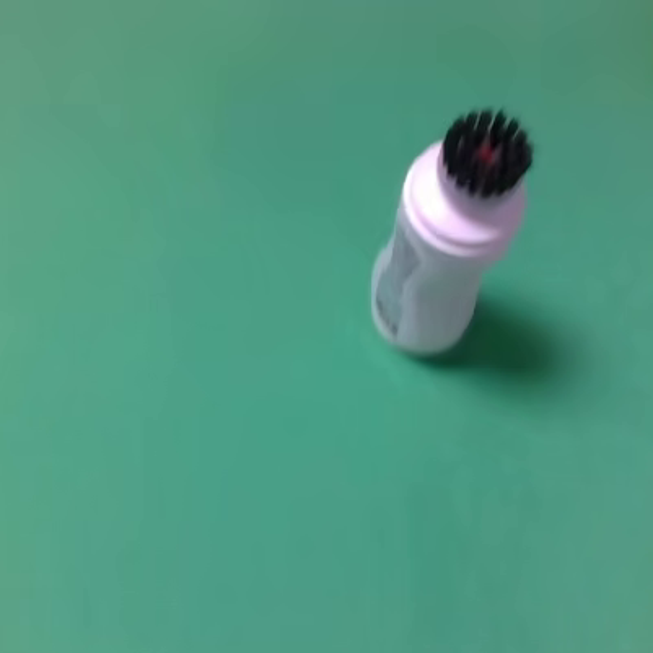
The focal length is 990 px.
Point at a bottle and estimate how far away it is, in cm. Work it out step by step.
Location: (460, 210)
Opposite edges: (397, 211), (506, 250)
Size in the image = sqrt((506 - 397)**2 + (250 - 211)**2) = 116 px
Physical size ~ 3.9 cm
Depth = focal length * physical size / size in the image = 990 * 3.9 / 116 = 33.3 cm
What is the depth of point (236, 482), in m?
0.416
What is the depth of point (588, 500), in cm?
42.2
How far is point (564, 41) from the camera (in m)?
0.484
